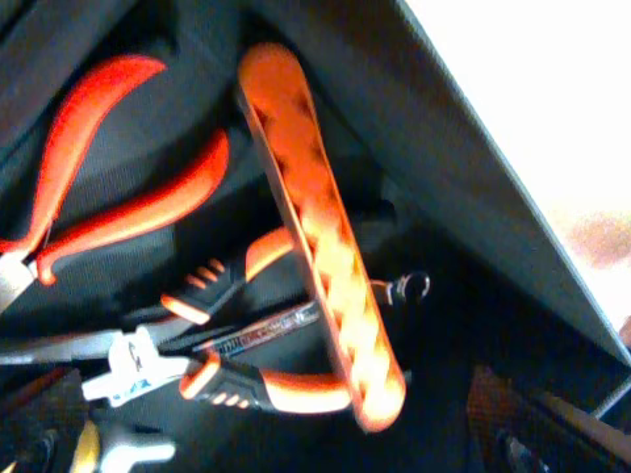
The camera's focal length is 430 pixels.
If the pliers near (x=161, y=208) were in the middle of the frame, which direction, right or left, would the camera turn to put the orange socket rail near (x=276, y=100) there instead?
=> Right
Sliding the camera sideways to get the pliers near (x=161, y=208) out of the shot quickest, which way should it move, right or left?
=> Right
If the photo were read like a map with north at the top, which of the orange socket rail near (x=276, y=100) or the pliers near (x=161, y=208) would be further south?
=> The pliers
Turn the image a quarter turn counterclockwise. Which of the pliers near (x=161, y=208) or the orange socket rail near (x=276, y=100) would then be further right?
=> The pliers
